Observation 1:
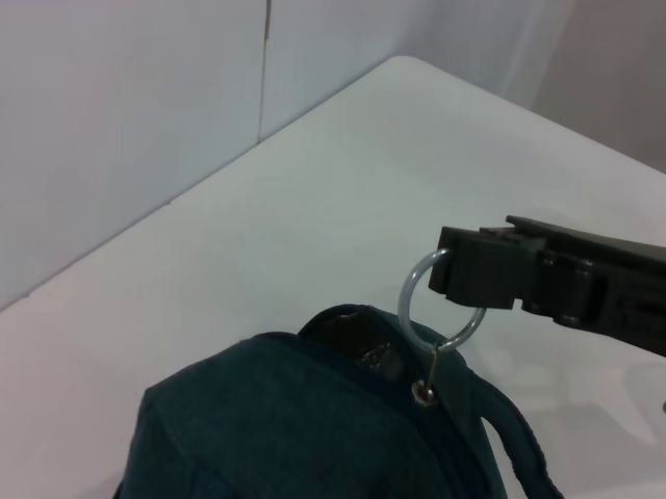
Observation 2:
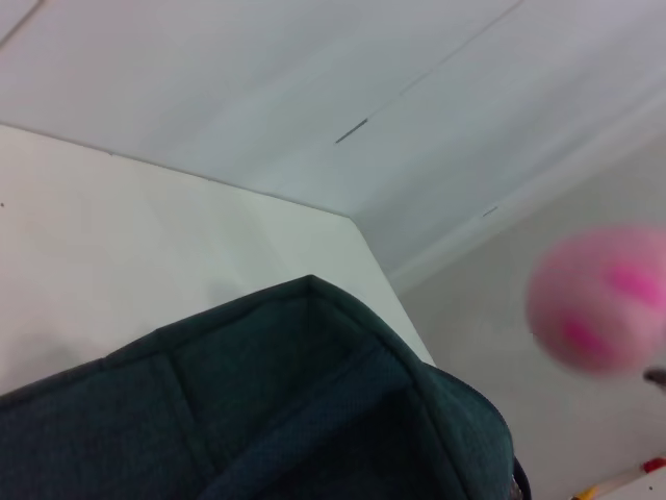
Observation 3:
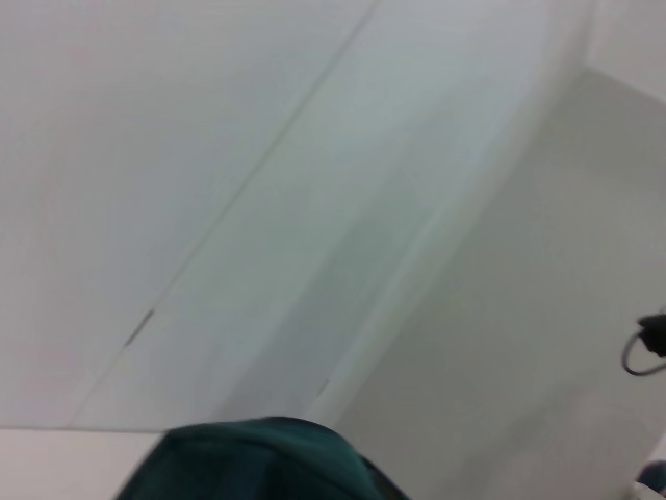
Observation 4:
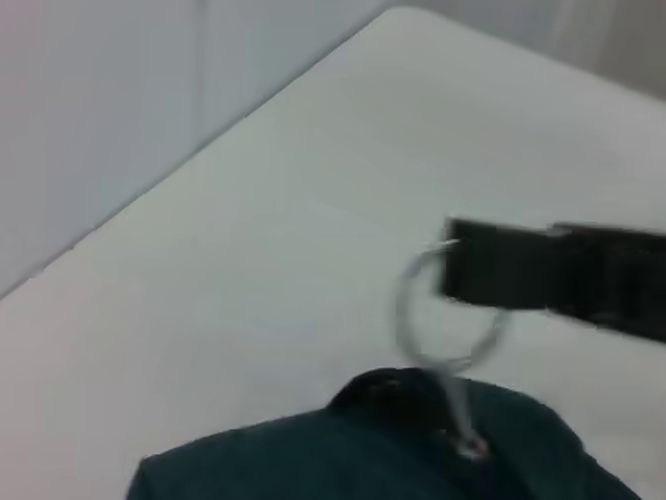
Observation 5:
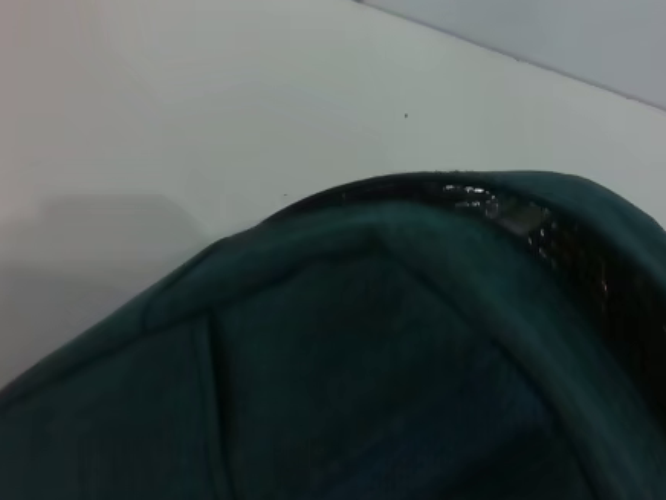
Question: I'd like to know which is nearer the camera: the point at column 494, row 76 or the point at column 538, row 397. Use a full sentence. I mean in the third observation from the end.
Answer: Between the point at column 494, row 76 and the point at column 538, row 397, the one that comes first in depth is the point at column 494, row 76.

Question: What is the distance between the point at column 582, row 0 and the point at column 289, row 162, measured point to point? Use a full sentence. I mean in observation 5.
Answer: The point at column 289, row 162 lies at a distance from the point at column 582, row 0 of about 9.2in.

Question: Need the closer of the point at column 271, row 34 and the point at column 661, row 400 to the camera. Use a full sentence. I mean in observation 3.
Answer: Between the point at column 661, row 400 and the point at column 271, row 34, the nearer to the camera turns out to be the point at column 271, row 34.

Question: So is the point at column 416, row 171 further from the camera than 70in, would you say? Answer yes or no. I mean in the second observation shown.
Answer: no

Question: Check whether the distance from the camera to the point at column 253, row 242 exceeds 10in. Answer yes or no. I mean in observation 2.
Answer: yes

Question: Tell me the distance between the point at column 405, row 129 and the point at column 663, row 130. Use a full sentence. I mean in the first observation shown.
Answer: distance from the point at column 405, row 129 to the point at column 663, row 130 is roughly 28.5in

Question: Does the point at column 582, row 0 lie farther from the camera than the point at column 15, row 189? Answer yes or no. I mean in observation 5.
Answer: yes

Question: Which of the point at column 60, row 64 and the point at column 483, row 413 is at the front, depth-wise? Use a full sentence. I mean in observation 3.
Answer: Comparing the point at column 60, row 64 and the point at column 483, row 413, the smaller distance from the camera belongs to the point at column 60, row 64.

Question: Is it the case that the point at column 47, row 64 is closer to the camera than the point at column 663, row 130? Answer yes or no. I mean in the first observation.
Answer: yes

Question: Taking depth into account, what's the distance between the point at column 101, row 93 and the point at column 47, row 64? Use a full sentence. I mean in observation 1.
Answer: The point at column 101, row 93 and the point at column 47, row 64 sit about 1.8in from each other.

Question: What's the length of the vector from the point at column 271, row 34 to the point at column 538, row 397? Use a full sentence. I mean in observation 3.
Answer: A string stretched from the point at column 271, row 34 to the point at column 538, row 397 would measure 44.7in.

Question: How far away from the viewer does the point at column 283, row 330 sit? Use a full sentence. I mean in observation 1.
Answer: The distance from the camera to the point at column 283, row 330 is 17.6in.

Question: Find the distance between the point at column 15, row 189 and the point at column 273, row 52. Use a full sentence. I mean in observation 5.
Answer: The point at column 15, row 189 and the point at column 273, row 52 are 6.4in apart.

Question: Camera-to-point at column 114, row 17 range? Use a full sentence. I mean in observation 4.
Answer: Measured from the camera, the point at column 114, row 17 is 18.0in away.

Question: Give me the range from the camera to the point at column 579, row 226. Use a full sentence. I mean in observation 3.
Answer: Relative to the camera, the point at column 579, row 226 sits at a depth of 58.6in.

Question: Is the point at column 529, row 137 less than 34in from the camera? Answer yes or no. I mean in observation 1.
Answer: yes

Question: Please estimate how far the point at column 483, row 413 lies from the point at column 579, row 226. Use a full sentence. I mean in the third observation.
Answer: The point at column 483, row 413 and the point at column 579, row 226 sit about 19.4in from each other.

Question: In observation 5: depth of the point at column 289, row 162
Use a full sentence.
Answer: Looking through the camera, the point at column 289, row 162 is about 16.8in away.

